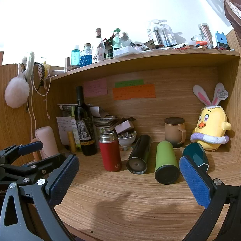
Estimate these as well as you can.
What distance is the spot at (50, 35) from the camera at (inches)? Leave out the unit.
26.8

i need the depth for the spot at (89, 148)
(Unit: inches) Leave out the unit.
19.3

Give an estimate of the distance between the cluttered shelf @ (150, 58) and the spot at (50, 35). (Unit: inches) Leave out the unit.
36.7

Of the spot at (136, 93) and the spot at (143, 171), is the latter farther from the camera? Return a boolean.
False

